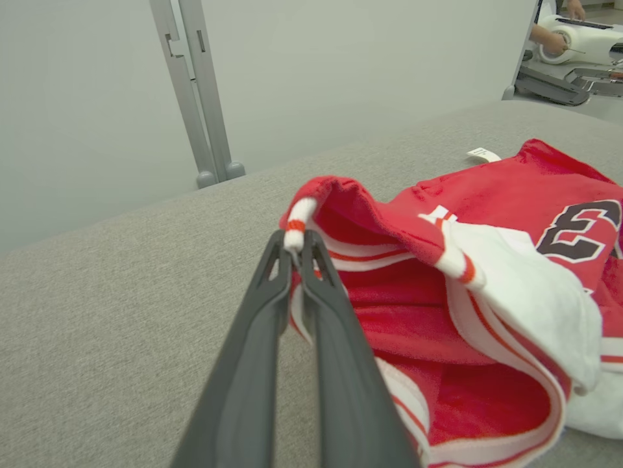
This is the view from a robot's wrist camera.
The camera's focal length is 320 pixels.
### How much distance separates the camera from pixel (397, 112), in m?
Around 0.862 m.

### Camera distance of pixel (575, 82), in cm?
Around 173.5 cm.

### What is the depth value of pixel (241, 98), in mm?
Around 626 mm.

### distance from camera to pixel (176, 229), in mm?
Around 314 mm.

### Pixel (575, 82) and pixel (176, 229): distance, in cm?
Around 226.2 cm.

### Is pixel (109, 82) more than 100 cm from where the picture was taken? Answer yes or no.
No.

